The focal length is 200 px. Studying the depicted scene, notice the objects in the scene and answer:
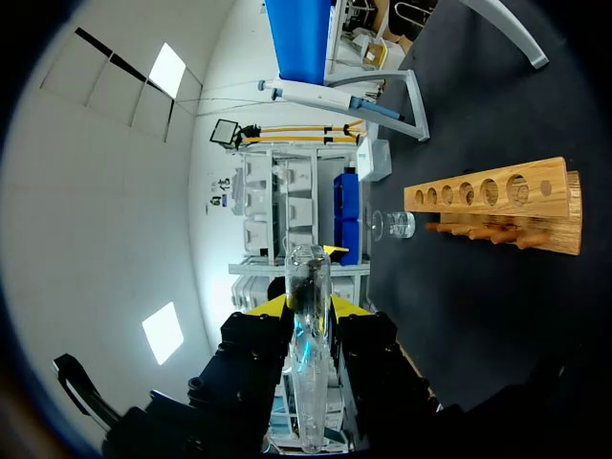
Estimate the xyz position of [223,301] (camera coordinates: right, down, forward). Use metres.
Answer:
(-1.217, 1.098, 2.495)

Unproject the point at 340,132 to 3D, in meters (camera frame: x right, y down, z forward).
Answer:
(0.323, -0.955, 1.956)

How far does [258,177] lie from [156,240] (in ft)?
4.437

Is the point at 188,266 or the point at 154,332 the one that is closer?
the point at 154,332

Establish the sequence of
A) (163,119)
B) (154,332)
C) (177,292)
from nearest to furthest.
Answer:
(154,332) → (163,119) → (177,292)

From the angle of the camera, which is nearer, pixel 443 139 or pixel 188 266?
pixel 443 139

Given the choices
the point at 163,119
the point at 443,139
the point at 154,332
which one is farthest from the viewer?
the point at 163,119

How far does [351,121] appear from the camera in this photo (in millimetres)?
2266

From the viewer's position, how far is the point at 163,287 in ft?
5.829

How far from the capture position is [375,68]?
64.43 inches

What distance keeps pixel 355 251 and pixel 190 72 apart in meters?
3.215

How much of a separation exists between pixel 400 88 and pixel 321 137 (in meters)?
1.337

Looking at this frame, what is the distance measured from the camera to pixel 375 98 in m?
2.209

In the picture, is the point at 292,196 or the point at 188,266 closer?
the point at 292,196

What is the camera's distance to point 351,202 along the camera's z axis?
177.8cm

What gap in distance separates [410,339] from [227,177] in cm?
252.1

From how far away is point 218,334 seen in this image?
2548mm

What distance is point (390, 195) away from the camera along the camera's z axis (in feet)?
1.737

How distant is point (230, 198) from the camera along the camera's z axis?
2379 mm

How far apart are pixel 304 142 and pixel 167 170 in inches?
64.33

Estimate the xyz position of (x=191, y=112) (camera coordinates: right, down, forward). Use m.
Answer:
(-1.679, -1.574, 2.184)

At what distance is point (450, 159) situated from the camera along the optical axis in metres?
0.253

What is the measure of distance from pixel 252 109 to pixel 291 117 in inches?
21.38
